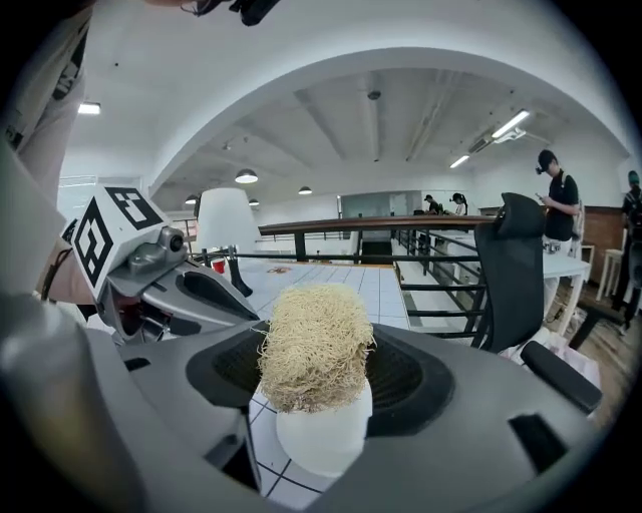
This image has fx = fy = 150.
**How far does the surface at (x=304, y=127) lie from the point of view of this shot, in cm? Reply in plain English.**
The surface at (x=304, y=127) appears at a camera distance of 244.4cm.

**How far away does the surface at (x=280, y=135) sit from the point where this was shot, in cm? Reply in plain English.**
From the viewpoint of this photo, the surface at (x=280, y=135) is 260.2cm away.

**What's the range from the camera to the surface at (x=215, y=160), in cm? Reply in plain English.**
Measured from the camera, the surface at (x=215, y=160) is 285.3cm away.

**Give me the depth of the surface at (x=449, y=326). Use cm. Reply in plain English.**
The surface at (x=449, y=326) appears at a camera distance of 82.7cm.

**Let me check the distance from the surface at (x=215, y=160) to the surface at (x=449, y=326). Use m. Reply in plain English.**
distance from the surface at (x=215, y=160) to the surface at (x=449, y=326) is roughly 4.812m

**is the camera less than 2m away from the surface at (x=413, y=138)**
no

